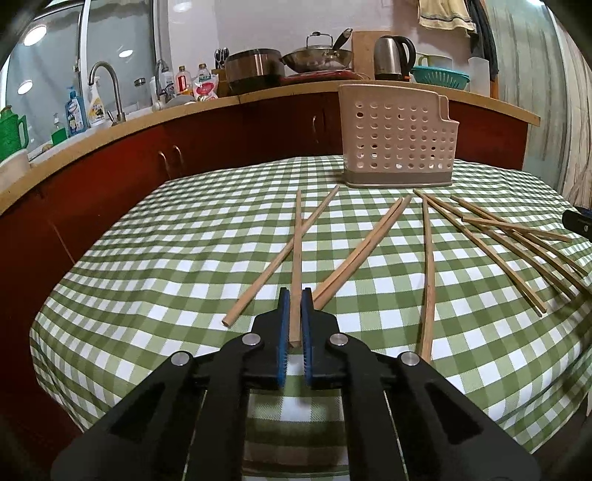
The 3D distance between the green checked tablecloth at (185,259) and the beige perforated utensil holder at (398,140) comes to 29 cm.
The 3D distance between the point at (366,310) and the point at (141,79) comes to 145 cm.
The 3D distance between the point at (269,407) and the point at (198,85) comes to 127 cm.
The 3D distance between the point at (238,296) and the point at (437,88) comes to 73 cm.
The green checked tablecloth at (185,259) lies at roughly 21 cm from the camera.
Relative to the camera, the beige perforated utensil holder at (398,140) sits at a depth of 26 cm.
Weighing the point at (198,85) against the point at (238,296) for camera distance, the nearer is the point at (238,296).
